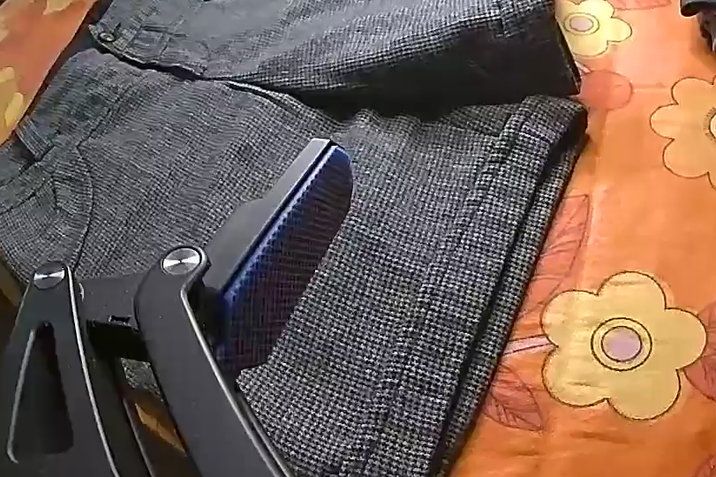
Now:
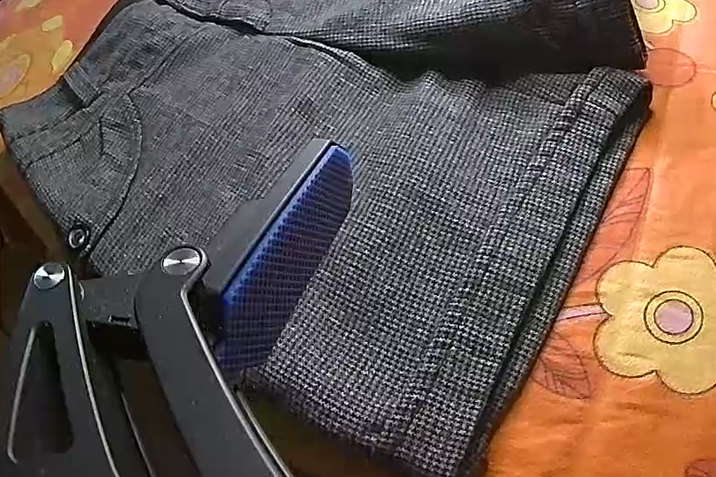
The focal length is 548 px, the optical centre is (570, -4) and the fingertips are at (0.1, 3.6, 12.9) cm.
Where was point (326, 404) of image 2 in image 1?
[284, 448]
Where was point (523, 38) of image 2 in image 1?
[455, 71]
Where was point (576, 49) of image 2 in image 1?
[507, 78]
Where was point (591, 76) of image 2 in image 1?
[524, 105]
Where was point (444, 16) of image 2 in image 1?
[375, 53]
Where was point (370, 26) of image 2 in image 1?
[303, 67]
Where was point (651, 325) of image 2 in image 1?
[599, 353]
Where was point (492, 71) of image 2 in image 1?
[425, 106]
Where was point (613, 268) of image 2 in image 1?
[556, 298]
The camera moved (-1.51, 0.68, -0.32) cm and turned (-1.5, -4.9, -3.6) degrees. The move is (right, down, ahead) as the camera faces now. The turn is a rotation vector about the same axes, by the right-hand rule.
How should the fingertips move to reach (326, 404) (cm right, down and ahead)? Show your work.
Match in image 1: (284, 448)
Lens distortion: too large to triangulate
Depth ≈ 15.5 cm
Right of the camera ≈ -9.7 cm
Down from the camera ≈ 16.2 cm
Offset = (right, down, depth) − fingertips = (-9.7, 16.2, 15.5) − (0.1, 3.6, 12.9) = (-9.8, 12.6, 2.6) cm
Between the fingers? no
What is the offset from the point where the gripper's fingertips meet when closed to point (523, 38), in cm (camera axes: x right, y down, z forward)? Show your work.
Match in image 1: (455, 71)
Lens distortion: too large to triangulate
Depth ≈ 31.9 cm
Right of the camera = (x − centre x) × depth ÷ focal length = (523 − 570) × 31.9 ÷ 548 = -2.7 cm
Down from the camera = (y − centre y) × depth ÷ focal length = (38 − (-4)) × 31.9 ÷ 548 = 2.4 cm
Offset = (right, down, depth) − fingertips = (-2.7, 2.4, 31.9) − (0.1, 3.6, 12.9) = (-2.8, -1.2, 19.0) cm
Between the fingers? no
